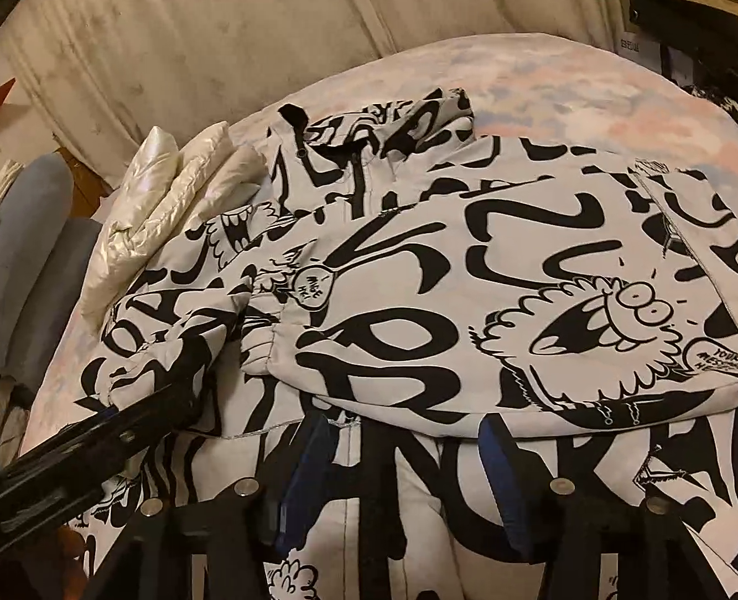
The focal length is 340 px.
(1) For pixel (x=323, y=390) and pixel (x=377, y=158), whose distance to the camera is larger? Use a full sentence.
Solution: Seen from the camera, of pixel (x=323, y=390) and pixel (x=377, y=158) the further one is pixel (x=377, y=158).
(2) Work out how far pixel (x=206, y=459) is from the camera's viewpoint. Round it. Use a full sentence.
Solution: Seen from the camera, pixel (x=206, y=459) lies at a depth of 21 centimetres.
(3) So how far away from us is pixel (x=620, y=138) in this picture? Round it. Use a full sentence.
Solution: The range from the camera to pixel (x=620, y=138) is 32 centimetres.
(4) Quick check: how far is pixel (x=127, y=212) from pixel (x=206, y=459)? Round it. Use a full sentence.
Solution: The distance from pixel (x=127, y=212) to pixel (x=206, y=459) is 39 centimetres.
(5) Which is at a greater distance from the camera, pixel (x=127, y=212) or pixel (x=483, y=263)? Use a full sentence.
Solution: For pixel (x=127, y=212) versus pixel (x=483, y=263), the deeper object is pixel (x=127, y=212).
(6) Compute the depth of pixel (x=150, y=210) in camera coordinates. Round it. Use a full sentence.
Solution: The distance from the camera to pixel (x=150, y=210) comes out to 42 centimetres.
